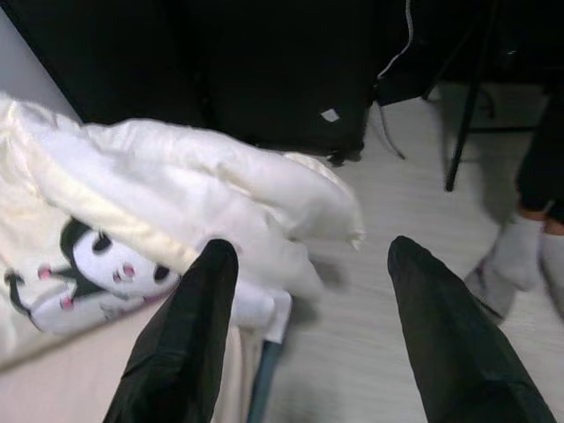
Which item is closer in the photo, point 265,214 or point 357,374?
point 265,214

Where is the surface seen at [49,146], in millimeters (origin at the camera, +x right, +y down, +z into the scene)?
(-267, -71, 405)

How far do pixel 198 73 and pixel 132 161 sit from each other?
664 mm

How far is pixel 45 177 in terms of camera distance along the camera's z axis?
404 mm

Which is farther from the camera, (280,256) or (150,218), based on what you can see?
(280,256)

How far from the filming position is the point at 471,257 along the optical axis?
871 millimetres

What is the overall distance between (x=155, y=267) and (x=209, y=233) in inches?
2.64

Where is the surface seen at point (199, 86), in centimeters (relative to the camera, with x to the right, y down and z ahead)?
(-23.8, -33.6, 98.8)

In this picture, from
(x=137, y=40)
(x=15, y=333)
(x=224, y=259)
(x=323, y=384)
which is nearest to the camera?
(x=224, y=259)

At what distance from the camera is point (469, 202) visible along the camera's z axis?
3.174ft

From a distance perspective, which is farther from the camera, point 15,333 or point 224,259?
point 15,333

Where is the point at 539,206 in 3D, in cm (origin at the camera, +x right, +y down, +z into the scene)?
(56.1, -0.6, 79.9)

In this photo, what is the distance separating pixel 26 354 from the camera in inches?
14.70

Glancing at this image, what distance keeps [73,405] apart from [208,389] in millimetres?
361

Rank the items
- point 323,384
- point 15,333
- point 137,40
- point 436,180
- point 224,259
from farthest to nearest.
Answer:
1. point 436,180
2. point 137,40
3. point 323,384
4. point 15,333
5. point 224,259

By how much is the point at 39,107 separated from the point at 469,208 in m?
0.949

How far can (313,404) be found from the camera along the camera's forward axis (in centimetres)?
74.7

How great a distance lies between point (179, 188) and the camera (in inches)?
14.76

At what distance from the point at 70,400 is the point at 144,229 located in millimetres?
175

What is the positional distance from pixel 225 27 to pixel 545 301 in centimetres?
96.4

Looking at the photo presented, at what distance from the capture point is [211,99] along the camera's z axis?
1033 millimetres

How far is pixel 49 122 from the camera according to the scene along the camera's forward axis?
1.391 feet

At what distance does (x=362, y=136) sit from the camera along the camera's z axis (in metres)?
1.036
